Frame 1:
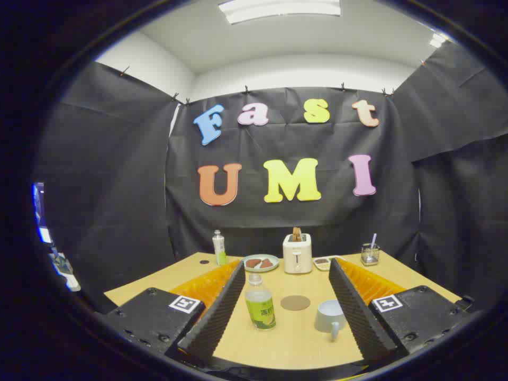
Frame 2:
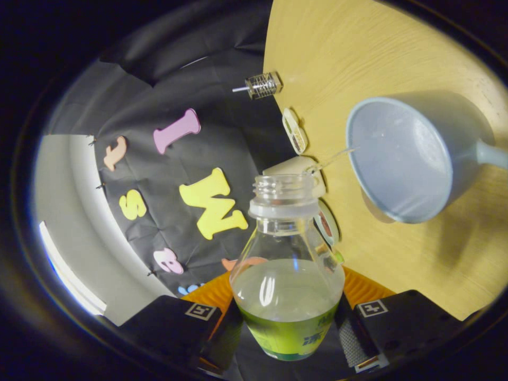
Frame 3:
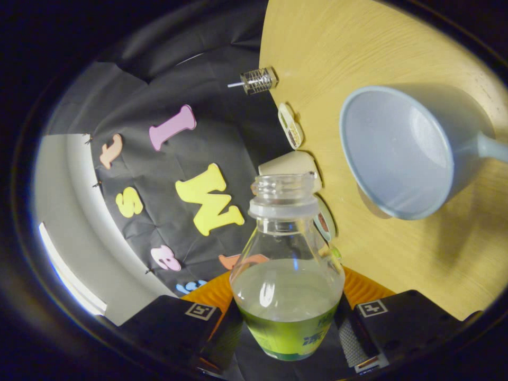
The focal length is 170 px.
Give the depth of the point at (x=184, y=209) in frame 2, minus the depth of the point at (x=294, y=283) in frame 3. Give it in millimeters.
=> 757mm.
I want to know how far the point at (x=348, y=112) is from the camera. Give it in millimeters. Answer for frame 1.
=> Roughly 979mm.
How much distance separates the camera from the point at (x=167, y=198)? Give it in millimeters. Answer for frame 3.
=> Roughly 825mm.
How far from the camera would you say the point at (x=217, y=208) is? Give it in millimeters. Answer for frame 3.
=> Roughly 817mm.
